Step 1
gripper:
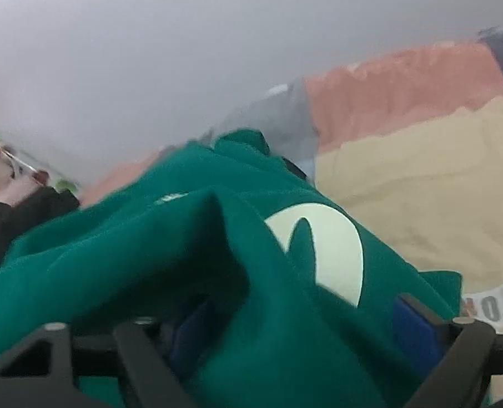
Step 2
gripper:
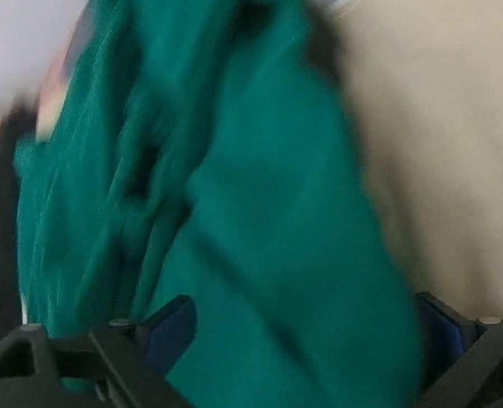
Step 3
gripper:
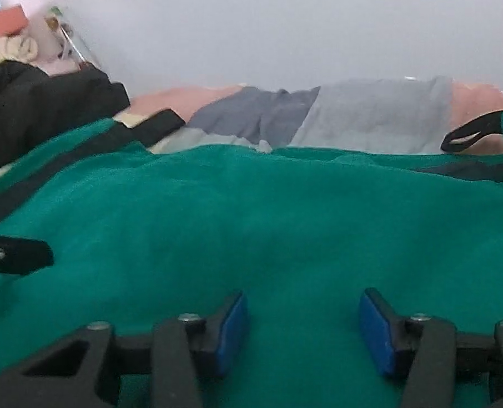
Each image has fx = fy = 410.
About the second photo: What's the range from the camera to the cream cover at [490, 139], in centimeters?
15 cm

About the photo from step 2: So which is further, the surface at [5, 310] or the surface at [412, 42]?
the surface at [5, 310]

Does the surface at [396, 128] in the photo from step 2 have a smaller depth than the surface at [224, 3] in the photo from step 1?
yes

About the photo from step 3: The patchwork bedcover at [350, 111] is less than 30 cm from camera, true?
no

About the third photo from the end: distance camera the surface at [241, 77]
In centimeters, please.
162 cm

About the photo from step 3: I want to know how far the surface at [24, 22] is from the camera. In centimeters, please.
173 cm

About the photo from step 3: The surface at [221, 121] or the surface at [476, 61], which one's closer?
the surface at [221, 121]

